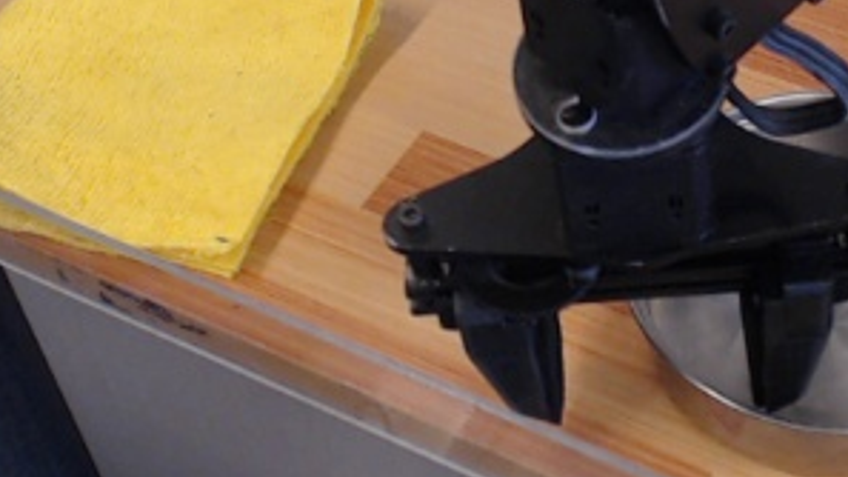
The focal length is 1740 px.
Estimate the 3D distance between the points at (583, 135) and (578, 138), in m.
0.001
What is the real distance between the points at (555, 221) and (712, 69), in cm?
6.9
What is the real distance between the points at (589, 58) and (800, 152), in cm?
7.4
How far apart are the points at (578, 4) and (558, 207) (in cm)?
7.4
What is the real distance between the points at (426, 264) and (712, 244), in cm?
6.1
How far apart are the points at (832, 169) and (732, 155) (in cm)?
2.1
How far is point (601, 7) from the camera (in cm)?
28.2
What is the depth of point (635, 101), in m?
0.297
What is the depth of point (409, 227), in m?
0.349
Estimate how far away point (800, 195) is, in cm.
34.9
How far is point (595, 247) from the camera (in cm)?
34.1
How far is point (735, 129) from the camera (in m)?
0.360
